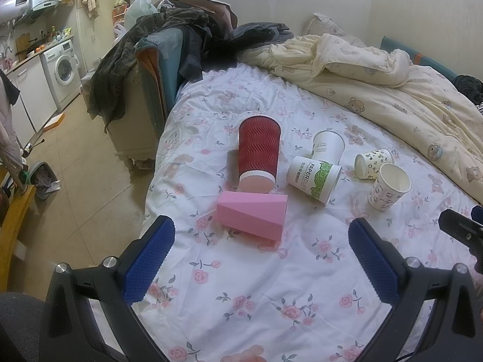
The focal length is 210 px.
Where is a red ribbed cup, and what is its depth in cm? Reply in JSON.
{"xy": [258, 131], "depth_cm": 36.9}
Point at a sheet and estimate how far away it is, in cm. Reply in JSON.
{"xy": [230, 295], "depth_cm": 20.9}
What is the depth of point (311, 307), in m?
0.21
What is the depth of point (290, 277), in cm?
24.5
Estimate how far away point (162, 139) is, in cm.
48.0
